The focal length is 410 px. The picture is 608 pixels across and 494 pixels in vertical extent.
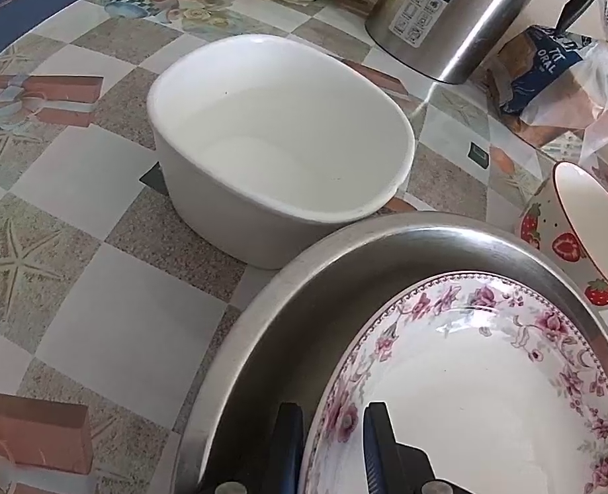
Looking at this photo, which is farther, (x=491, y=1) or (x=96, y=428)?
(x=491, y=1)

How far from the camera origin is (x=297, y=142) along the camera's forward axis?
0.23 meters

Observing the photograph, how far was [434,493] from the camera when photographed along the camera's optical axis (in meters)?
0.07

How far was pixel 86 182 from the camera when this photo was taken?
0.606ft

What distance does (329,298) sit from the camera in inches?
4.90

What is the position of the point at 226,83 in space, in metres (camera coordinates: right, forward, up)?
(-0.040, 0.194, 0.085)

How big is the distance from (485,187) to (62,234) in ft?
0.94

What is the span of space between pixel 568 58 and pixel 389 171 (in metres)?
0.28

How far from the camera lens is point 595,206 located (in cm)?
26.3

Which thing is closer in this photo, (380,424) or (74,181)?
(380,424)

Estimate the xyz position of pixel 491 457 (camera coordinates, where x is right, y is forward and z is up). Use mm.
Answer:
(78, 138, -85)

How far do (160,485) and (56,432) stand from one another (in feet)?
0.15

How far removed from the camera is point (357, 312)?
12.5 cm

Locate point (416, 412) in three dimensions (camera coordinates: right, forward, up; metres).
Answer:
(0.041, 0.135, -0.059)

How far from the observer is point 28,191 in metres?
0.17

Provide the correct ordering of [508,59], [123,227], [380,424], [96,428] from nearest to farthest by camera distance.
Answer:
[380,424] → [96,428] → [123,227] → [508,59]

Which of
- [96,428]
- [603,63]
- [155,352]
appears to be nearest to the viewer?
[96,428]

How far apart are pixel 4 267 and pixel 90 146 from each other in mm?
81

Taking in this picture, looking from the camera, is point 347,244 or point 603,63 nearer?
point 347,244

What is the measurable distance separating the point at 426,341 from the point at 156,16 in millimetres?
314

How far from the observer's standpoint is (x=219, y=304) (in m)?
0.17

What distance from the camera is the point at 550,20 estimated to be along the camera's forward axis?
36.5 cm

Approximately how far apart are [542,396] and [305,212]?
139 millimetres
